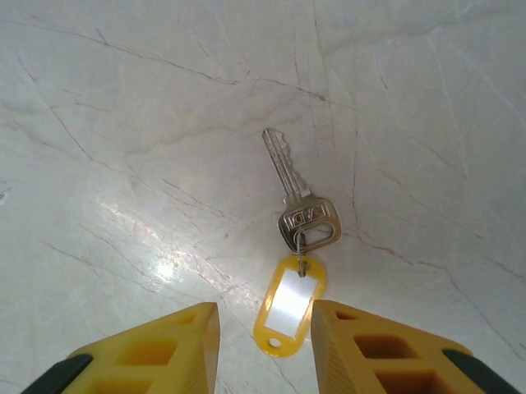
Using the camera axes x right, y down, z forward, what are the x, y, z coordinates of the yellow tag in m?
(0.010, 0.055, 0.140)

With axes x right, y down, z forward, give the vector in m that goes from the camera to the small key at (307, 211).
(0.020, 0.005, 0.132)

